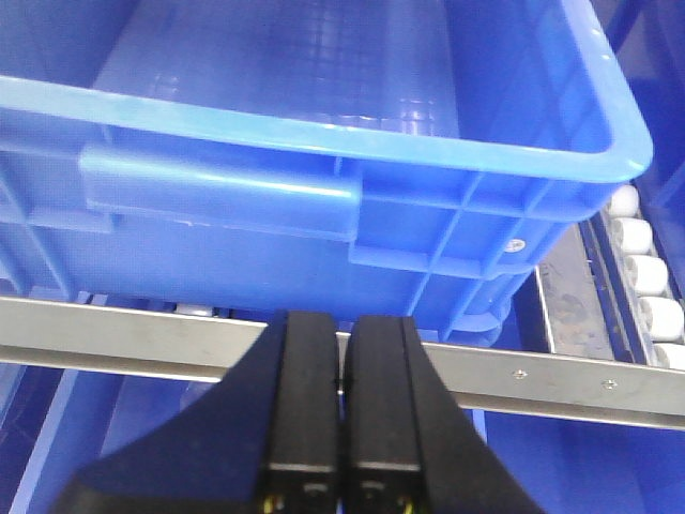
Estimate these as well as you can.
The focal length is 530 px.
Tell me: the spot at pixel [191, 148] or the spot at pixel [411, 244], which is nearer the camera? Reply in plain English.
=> The spot at pixel [191, 148] sits closer.
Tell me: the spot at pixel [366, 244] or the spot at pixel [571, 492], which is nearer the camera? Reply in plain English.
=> The spot at pixel [366, 244] sits closer.
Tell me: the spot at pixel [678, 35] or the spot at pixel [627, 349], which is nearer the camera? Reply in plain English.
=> The spot at pixel [627, 349] sits closer.
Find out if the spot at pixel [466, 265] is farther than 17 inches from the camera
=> No
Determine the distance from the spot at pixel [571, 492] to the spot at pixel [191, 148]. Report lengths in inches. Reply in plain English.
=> Estimated: 31.7 inches.
